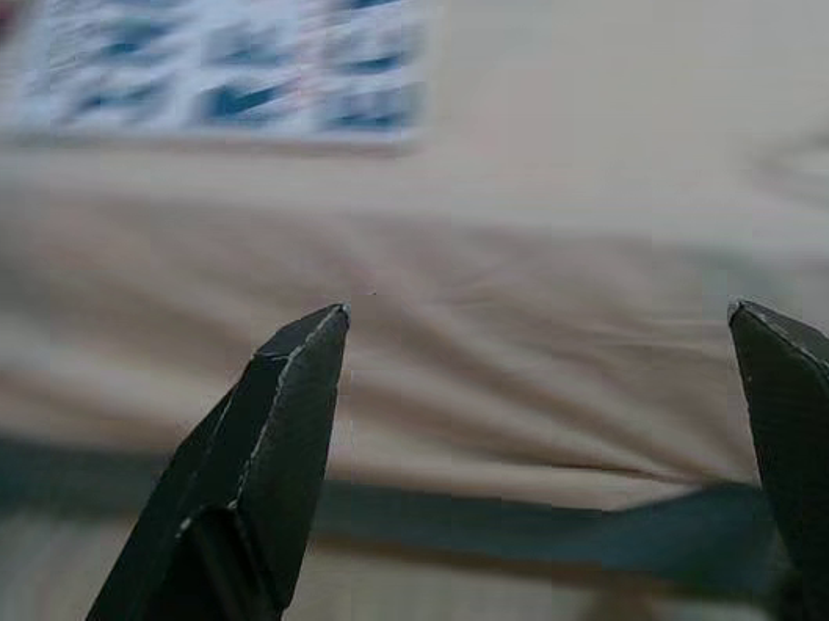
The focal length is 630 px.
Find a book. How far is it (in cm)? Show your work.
Location: (218, 25)
Edge pixels: (24, 12), (427, 23)
Apparent size = sqrt((427 - 24)^2 + (23 - 12)^2) = 403 px
Physical size ≈ 22.0 cm
Distance = focal length * physical size / apparent size = 630 * 22.0 / 403 = 34.4 cm
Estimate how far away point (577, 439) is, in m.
0.32
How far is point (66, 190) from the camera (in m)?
0.28
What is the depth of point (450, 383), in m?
0.30
